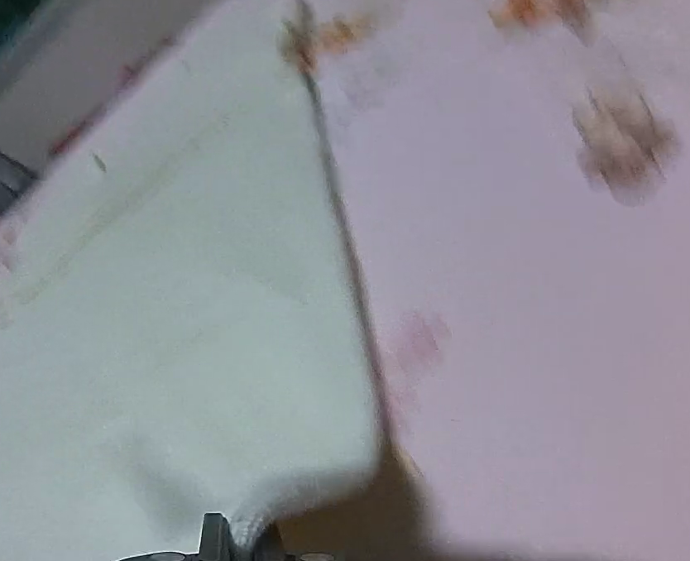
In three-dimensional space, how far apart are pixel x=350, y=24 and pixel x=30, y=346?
338 mm
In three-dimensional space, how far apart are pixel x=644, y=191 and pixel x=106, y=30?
2216 mm
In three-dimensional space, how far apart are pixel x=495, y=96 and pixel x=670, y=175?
99 mm
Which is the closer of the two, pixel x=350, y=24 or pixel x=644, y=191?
Pixel x=644, y=191
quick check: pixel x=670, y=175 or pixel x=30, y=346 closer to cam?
Pixel x=670, y=175
